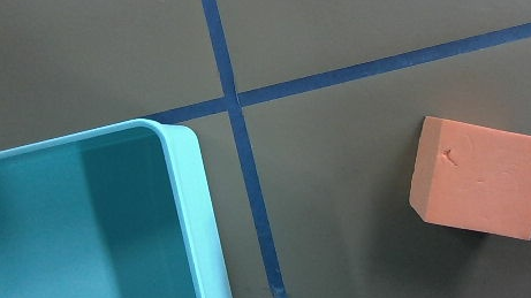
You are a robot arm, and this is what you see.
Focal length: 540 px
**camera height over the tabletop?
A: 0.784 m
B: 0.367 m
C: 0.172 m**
B

